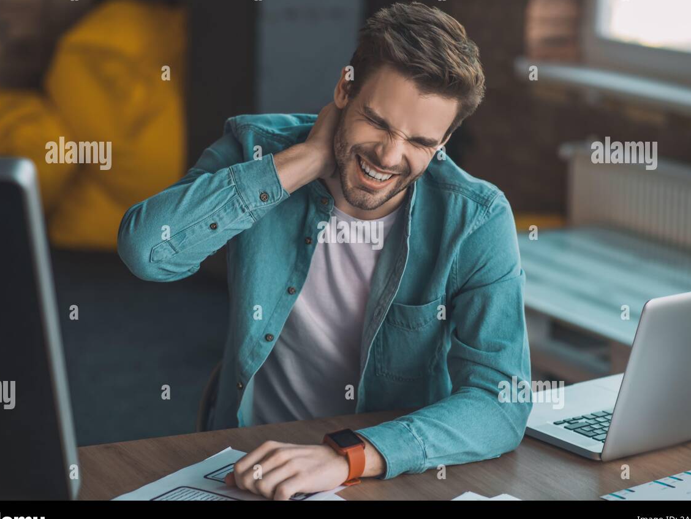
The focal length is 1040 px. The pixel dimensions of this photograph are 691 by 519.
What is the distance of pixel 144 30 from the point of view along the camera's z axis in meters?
5.20

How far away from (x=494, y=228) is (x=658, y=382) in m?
0.38

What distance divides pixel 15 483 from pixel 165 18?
15.0ft

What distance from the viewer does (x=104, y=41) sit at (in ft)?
16.9

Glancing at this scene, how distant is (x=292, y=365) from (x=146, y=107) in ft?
11.1

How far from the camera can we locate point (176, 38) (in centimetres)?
523

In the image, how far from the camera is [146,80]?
16.7ft

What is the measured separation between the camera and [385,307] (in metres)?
1.78

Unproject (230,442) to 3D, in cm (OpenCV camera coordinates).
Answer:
(-17, 27, 155)

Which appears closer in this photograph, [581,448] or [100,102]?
[581,448]

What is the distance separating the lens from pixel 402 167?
5.49 ft

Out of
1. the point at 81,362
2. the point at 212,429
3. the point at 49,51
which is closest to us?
the point at 212,429

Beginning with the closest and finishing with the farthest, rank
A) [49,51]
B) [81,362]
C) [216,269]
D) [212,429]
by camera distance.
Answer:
[212,429] → [81,362] → [216,269] → [49,51]

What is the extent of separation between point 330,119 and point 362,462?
625 millimetres

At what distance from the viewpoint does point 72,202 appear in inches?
204

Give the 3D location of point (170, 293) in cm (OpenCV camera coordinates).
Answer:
(-80, 16, 474)

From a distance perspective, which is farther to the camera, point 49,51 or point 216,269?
point 49,51

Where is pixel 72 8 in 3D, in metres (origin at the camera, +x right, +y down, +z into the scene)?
(-1.54, -1.41, 5.83)

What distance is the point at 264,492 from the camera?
4.42 feet

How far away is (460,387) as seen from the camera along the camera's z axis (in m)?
1.63

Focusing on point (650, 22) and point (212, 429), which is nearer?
point (212, 429)

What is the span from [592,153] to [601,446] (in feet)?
8.50

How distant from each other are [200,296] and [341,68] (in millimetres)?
1202
